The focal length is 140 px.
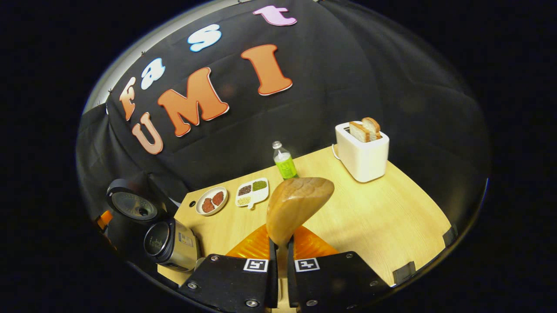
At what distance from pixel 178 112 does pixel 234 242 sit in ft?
2.411

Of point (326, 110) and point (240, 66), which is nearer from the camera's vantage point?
point (240, 66)

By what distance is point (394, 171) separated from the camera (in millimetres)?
378

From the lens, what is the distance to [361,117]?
0.643 metres

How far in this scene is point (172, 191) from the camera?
2.595 ft

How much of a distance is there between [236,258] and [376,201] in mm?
417

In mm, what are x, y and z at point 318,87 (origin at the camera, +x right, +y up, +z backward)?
(185, 388, -561)

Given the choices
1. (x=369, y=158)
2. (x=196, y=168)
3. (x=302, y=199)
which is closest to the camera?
(x=302, y=199)

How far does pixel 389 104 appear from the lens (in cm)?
52.8

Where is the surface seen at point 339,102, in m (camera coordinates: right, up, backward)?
(0.302, 0.325, -0.600)

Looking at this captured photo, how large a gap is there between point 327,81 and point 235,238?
837 mm

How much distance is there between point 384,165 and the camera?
1.167 ft

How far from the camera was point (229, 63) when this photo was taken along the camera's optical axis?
18.53 inches

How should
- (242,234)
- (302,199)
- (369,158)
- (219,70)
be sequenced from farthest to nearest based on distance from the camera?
(219,70)
(242,234)
(369,158)
(302,199)

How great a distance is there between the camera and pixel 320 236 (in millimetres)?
312

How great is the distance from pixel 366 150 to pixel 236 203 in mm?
538

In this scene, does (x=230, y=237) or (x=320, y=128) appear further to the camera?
(x=320, y=128)

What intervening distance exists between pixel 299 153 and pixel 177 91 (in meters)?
0.775

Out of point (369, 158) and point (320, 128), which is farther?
point (320, 128)

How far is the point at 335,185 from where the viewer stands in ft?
1.507

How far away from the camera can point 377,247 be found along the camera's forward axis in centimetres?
20.3

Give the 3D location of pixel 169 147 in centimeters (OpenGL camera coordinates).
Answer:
(-67.3, 8.3, -65.8)

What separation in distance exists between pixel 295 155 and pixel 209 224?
0.584m
